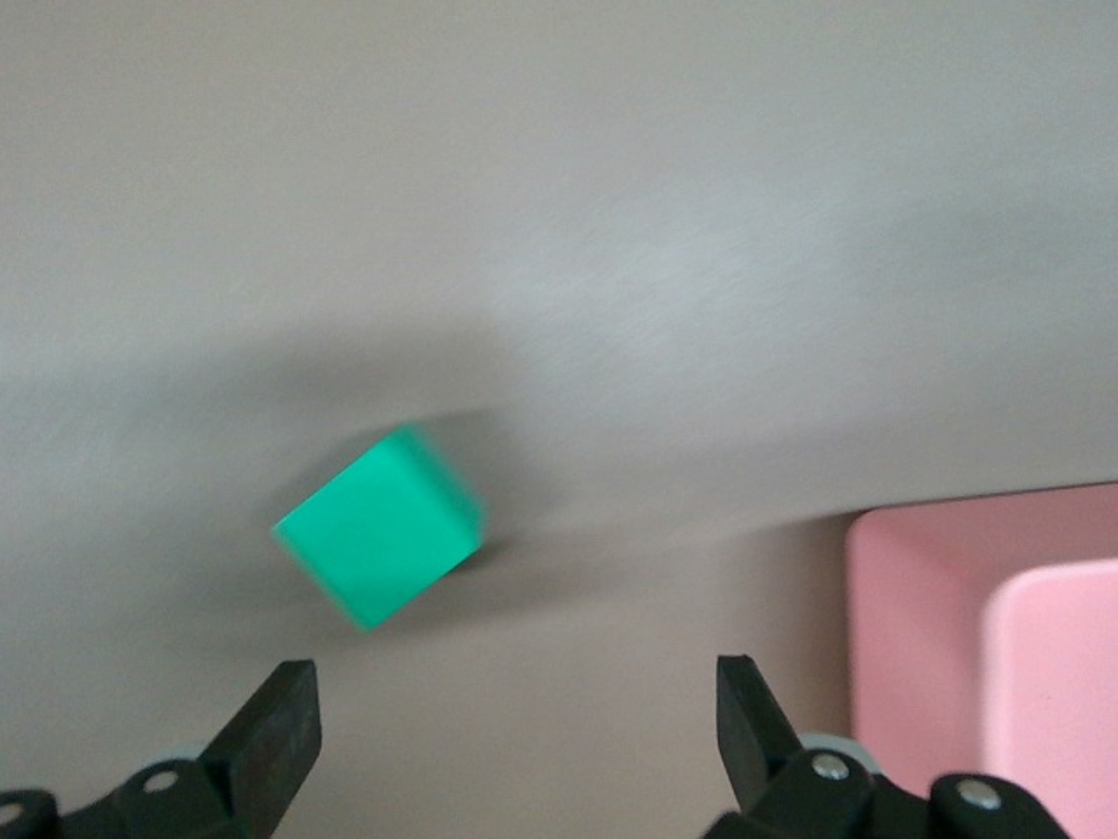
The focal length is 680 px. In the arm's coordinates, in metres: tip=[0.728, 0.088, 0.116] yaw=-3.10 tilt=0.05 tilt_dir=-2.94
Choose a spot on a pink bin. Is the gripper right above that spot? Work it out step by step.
Pink bin: at (984, 598)
Spot straight below the gripper: (519, 532)
Gap right in the picture ≈ 0.137 m
Gap up in the picture ≈ 0.002 m
Picture right, in the arm's axes = (cos(yaw), sin(yaw)) = (cos(-3.10), sin(-3.10)) = (-0.999, -0.042)
Picture up, in the arm's axes = (-sin(yaw), cos(yaw)) = (0.042, -0.999)
Move = gap right · picture right + gap up · picture up = 0.137 · (-0.999, -0.042) + 0.002 · (0.042, -0.999) = (-0.137, -0.008) m
Goal = tip + move = (0.728, 0.088) + (-0.137, -0.008) = (0.591, 0.080) m
Distance to move = √((-0.137)² + (-0.008)²) = 0.137 m
Lined up (within 0.02 m)? 0.137 ≥ 0.02, so no
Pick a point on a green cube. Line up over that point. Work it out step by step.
Green cube: at (393, 523)
Spot straight below the gripper: (519, 532)
Gap right in the picture ≈ -0.043 m
Gap up in the picture ≈ 0.018 m
Picture right, in the arm's axes = (cos(yaw), sin(yaw)) = (cos(-3.10), sin(-3.10)) = (-0.999, -0.042)
Picture up, in the arm's axes = (-sin(yaw), cos(yaw)) = (0.042, -0.999)
Move = gap right · picture right + gap up · picture up = -0.043 · (-0.999, -0.042) + 0.018 · (0.042, -0.999) = (0.044, -0.016) m
Goal = tip + move = (0.728, 0.088) + (0.044, -0.016) = (0.772, 0.072) m
Distance to move = √(0.044² + (-0.016)²) = 0.047 m
Already lined up (within 0.02 m)? 0.047 ≥ 0.02, so no
